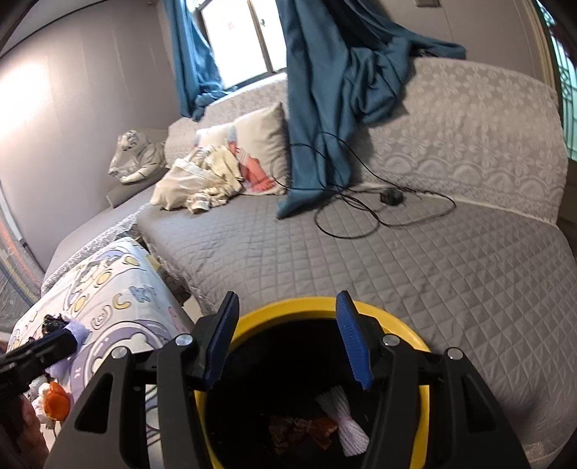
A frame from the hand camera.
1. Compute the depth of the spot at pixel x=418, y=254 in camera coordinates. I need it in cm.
43.8 cm.
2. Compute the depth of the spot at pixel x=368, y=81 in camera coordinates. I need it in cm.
60.6 cm.
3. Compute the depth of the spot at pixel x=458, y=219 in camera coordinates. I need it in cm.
50.0 cm.
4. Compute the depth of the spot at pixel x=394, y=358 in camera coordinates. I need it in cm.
6.4 cm.
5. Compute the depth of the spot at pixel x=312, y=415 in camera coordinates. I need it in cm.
30.5 cm.
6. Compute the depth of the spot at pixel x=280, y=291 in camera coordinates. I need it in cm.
44.0 cm.
